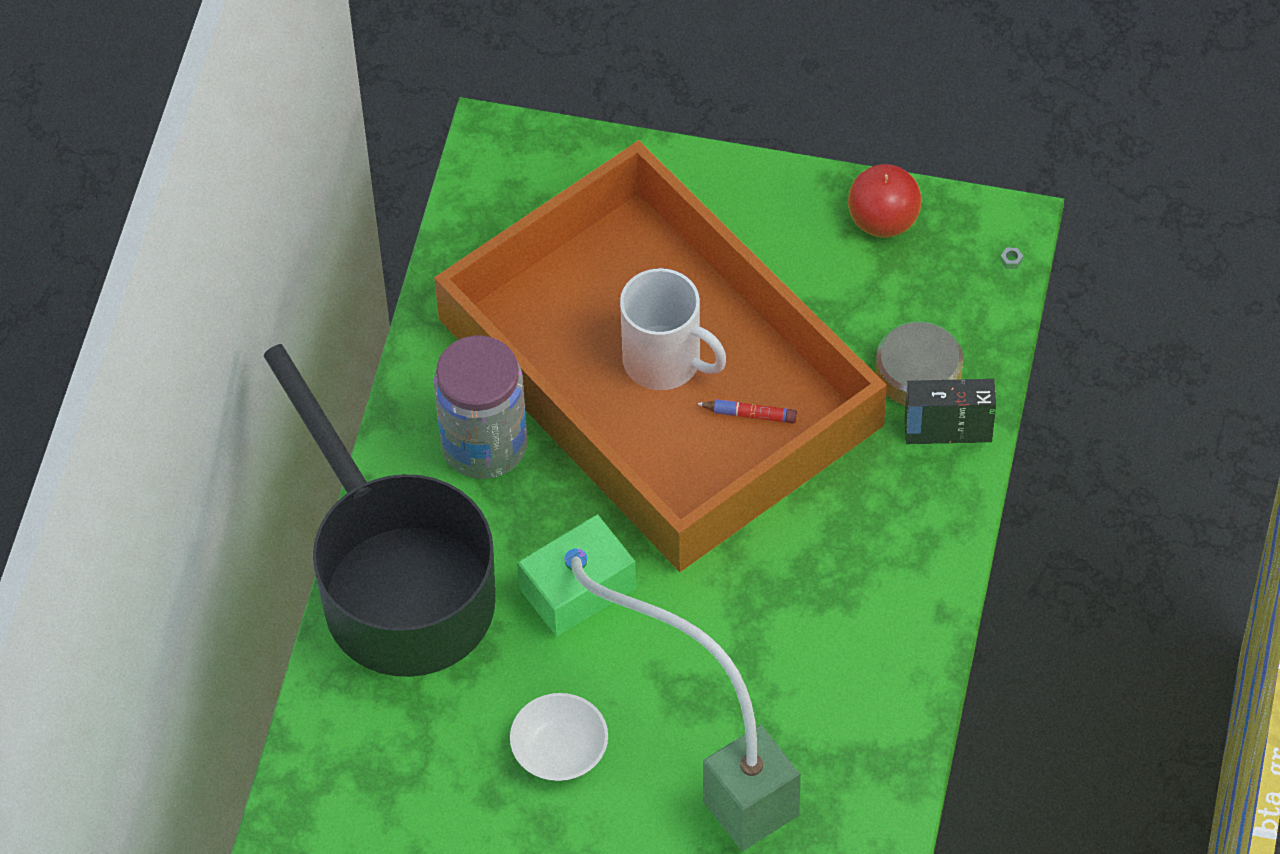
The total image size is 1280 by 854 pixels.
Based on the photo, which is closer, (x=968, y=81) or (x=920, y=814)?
(x=920, y=814)

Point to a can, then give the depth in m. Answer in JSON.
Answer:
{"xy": [917, 357], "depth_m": 3.989}

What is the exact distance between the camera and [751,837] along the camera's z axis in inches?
146.99

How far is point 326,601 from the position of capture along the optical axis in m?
3.804

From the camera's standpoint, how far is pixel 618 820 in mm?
3767

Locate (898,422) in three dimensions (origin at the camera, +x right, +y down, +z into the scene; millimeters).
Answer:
(254, -4, 3991)

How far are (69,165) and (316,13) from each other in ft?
4.345

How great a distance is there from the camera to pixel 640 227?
4116mm

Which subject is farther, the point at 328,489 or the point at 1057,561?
the point at 1057,561

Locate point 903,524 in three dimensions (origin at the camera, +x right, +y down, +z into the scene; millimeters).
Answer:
(255, 94, 3930)

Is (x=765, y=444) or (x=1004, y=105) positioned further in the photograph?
(x=1004, y=105)

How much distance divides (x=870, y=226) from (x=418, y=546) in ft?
1.857

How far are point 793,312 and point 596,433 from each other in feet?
0.788

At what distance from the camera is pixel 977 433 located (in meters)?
3.962

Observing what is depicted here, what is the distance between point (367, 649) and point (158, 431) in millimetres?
311

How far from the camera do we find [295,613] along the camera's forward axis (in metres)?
4.406

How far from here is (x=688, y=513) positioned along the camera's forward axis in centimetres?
393.7

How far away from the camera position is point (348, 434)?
14.825 feet

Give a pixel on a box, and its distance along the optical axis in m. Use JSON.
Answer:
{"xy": [950, 411], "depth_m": 3.927}
